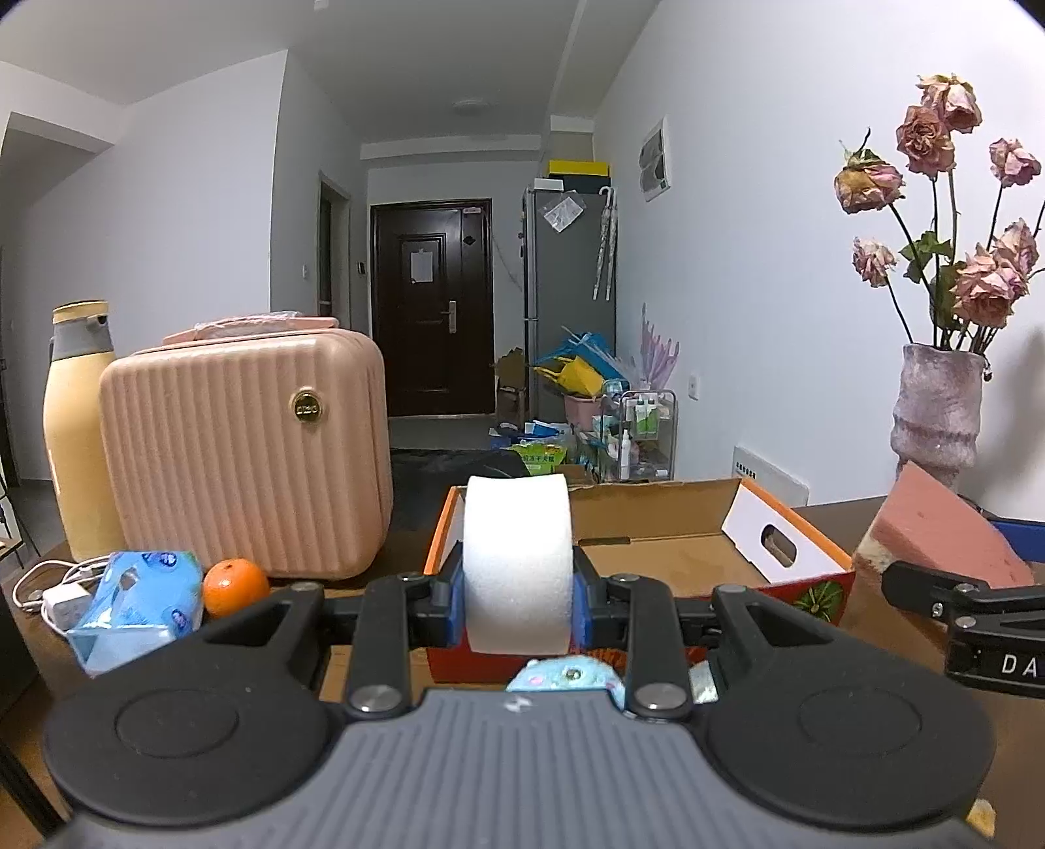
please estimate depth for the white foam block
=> The camera is 130 mm from the white foam block.
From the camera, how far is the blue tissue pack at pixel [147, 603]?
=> About 278 mm.
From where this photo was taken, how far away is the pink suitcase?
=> That's 386 mm.
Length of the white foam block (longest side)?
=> About 52 mm.
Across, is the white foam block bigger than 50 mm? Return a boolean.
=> False
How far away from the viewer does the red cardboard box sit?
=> 533 mm.
